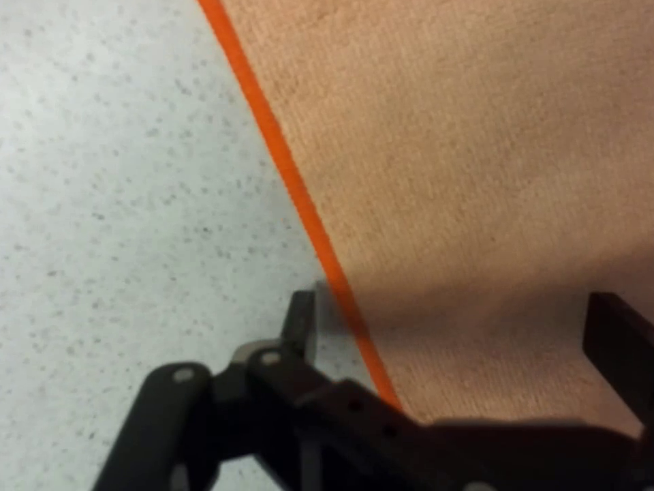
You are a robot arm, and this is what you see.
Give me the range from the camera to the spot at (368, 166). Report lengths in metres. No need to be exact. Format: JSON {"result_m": 0.15}
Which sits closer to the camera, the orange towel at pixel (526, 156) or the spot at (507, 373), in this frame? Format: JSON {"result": "orange towel at pixel (526, 156)"}
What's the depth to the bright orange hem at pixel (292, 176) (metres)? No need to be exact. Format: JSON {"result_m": 0.16}
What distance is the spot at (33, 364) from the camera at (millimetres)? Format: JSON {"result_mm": 183}
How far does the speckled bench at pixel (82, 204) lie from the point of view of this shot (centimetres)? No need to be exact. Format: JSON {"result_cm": 16}
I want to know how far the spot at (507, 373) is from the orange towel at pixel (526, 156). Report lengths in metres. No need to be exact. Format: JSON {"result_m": 0.08}
